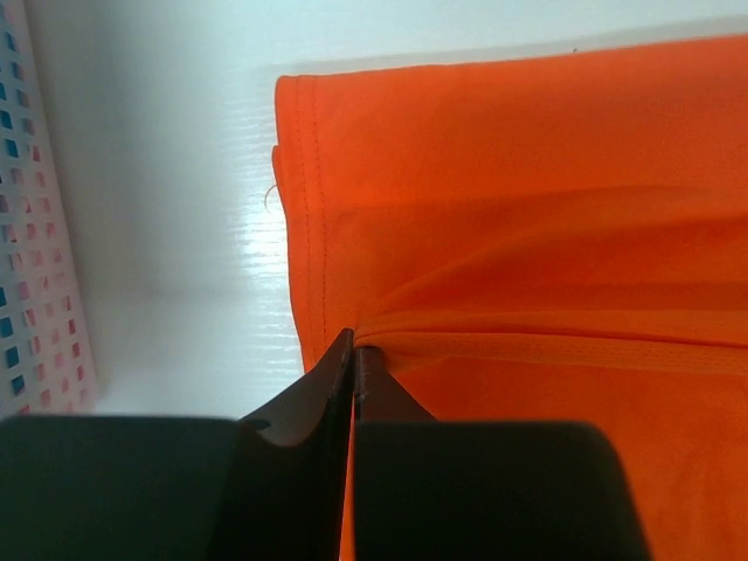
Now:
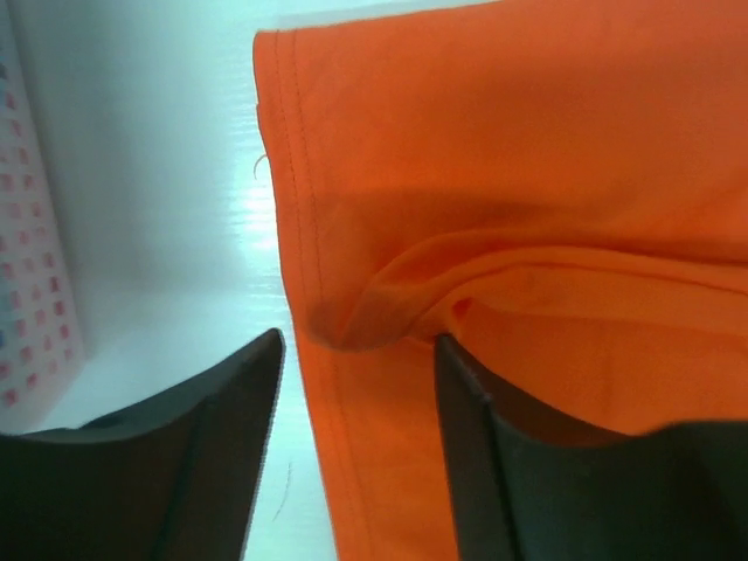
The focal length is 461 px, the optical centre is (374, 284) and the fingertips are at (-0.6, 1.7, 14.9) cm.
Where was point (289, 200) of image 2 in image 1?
[300, 226]
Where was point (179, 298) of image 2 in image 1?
[189, 316]
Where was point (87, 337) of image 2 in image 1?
[96, 353]
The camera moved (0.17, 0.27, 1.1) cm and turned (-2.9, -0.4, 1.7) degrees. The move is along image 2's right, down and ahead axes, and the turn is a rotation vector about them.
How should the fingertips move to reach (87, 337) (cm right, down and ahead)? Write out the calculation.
Same point in image 1: (96, 353)
Lens distortion: small
Without the rotation = (96, 353) rotated by (2.9, 0.4, -1.7) degrees = (104, 337)
Parallax in x = 104 - 87 = 17 px
Pixels from centre = 104 - 374 = -270 px
Depth = (focal length * move right - pixels from centre * move ahead) / parallax = (461 * 0.17 - (-270) * 1.1) / 17 = (78.37 - (-297)) / 17 = 375.37 / 17 = 22.1 cm
Right of the camera = (x - centre x) * depth / focal length = (87 - 374) * 22.1 / 461 = -13.8 cm
Down from the camera = (y - centre y) * depth / focal length = (337 - 284) * 22.1 / 461 = 2.5 cm
Offset = (right, down, depth) - fingertips = (-13.8, 2.5, 22.1) - (-0.6, 1.7, 14.9) = (-13.2, 0.8, 7.2) cm
Between the fingers? no
